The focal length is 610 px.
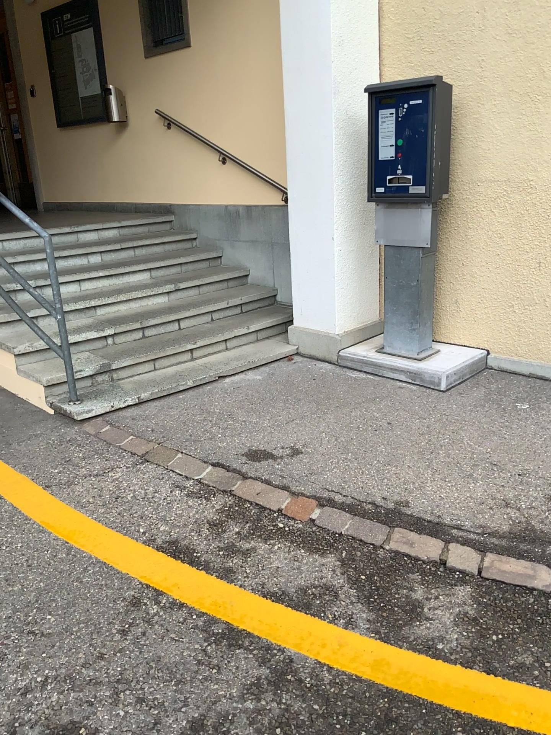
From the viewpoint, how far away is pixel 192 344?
14.3 feet

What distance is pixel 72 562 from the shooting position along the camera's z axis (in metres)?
2.38

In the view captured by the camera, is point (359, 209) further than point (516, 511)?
Yes

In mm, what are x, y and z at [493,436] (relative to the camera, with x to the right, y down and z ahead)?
(1136, 399, 3156)

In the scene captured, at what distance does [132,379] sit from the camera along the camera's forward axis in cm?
391

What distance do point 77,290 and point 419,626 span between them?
3560 millimetres

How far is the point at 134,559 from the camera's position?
237 cm

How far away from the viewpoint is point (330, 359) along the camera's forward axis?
4.27m

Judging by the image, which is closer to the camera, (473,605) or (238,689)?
(238,689)

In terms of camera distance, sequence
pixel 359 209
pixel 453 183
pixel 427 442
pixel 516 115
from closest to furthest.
pixel 427 442, pixel 516 115, pixel 453 183, pixel 359 209

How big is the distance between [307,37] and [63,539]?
322 centimetres

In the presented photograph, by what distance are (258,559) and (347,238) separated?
8.35ft

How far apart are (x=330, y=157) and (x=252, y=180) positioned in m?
1.22

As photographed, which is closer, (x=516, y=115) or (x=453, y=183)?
(x=516, y=115)

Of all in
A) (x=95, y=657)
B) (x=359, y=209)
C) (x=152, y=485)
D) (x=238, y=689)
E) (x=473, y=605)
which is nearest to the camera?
(x=238, y=689)

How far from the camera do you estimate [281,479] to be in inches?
113

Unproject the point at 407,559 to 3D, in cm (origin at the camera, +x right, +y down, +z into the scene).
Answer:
(50, 76, 231)

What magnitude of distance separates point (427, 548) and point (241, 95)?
155 inches

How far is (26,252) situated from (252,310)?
1.93 meters

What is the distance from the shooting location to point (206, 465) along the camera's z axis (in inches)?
120

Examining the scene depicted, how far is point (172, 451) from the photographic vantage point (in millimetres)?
3199

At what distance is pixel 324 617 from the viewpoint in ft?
6.76

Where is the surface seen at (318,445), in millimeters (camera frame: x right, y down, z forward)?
(230, 445, 3170)
